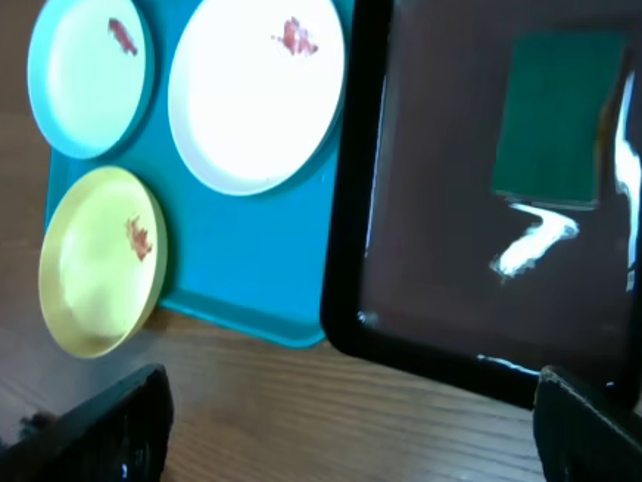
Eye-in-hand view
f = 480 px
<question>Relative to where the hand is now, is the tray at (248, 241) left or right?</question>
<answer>Left.</answer>
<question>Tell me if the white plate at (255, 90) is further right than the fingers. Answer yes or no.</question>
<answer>No.</answer>
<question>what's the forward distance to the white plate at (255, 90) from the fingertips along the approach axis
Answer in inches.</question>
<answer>13.2 in.</answer>
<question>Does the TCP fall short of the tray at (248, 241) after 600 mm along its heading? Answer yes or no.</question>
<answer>No.</answer>
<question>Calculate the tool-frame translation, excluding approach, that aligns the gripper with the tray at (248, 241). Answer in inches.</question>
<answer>Left by 3.5 in, down by 4.6 in.</answer>
